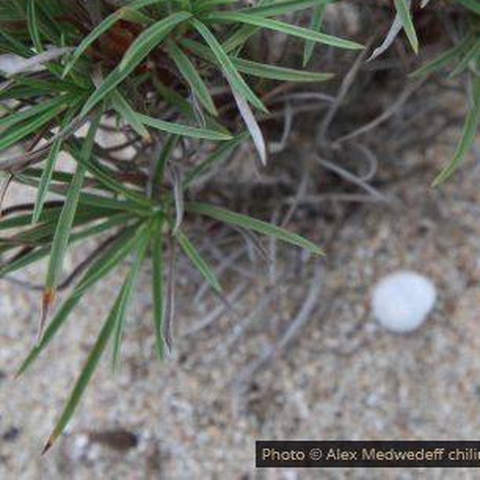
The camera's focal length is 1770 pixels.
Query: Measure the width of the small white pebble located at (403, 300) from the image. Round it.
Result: 1 centimetre
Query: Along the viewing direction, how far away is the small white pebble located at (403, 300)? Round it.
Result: 32 centimetres
